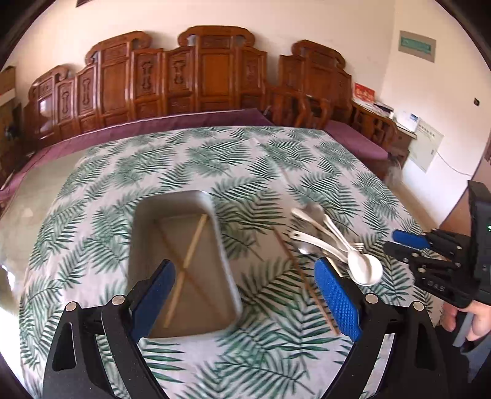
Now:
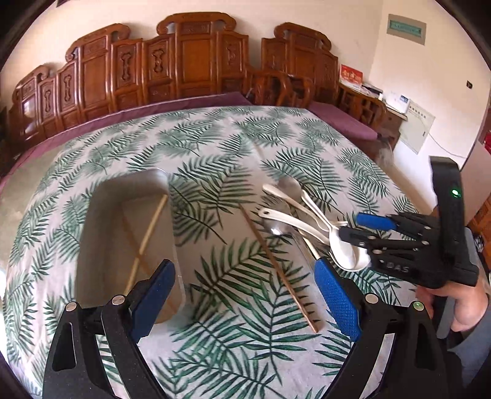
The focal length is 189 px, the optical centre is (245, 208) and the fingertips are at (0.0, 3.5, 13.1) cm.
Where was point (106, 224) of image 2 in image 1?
[145, 238]
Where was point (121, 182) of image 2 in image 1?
[162, 200]
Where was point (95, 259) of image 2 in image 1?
[139, 272]
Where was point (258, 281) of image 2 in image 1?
[291, 293]
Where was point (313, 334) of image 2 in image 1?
[334, 337]
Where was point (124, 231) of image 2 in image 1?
[165, 247]
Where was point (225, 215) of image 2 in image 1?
[260, 236]
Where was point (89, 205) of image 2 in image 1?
[131, 220]
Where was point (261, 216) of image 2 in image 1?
[292, 238]
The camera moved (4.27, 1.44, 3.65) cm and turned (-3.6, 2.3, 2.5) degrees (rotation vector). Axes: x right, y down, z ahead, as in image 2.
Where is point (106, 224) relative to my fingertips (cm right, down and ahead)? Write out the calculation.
Same point in image 1: (145, 238)
Lens distortion: too large to triangulate
Depth by eye ≈ 22.7 cm
Right of the camera ≈ -20.8 cm
Down from the camera ≈ 2.3 cm
From the fingertips = (right, down, depth) - fingertips = (-20.8, 2.3, 22.7) - (0.0, 3.5, 13.1) = (-20.8, -1.2, 9.6) cm
Between the fingers? no
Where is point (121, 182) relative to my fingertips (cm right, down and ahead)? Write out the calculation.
Same point in image 1: (162, 200)
Lens distortion: too large to triangulate
Depth by eye ≈ 23.7 cm
Right of the camera ≈ -18.5 cm
Down from the camera ≈ -4.0 cm
From the fingertips = (right, down, depth) - fingertips = (-18.5, -4.0, 23.7) - (0.0, 3.5, 13.1) = (-18.5, -7.5, 10.6) cm
Between the fingers? no
